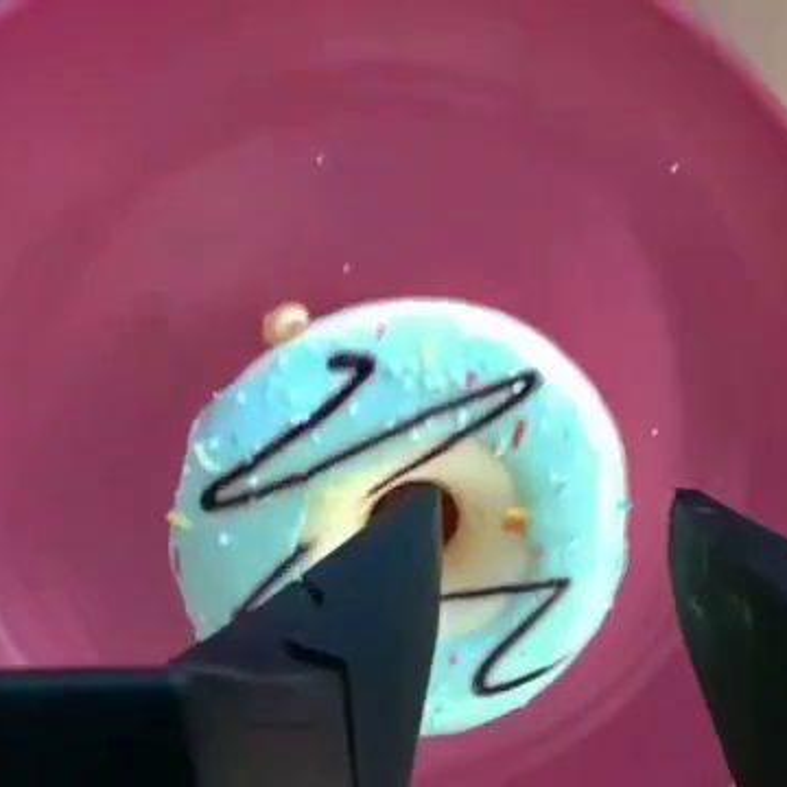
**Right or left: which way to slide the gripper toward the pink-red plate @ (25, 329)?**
Left for the pink-red plate @ (25, 329).

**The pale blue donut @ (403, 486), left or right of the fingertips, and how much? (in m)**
Estimate: 0.023 m to the left.

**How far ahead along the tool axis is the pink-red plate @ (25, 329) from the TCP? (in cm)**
Roughly 2.8 cm ahead of the tips.

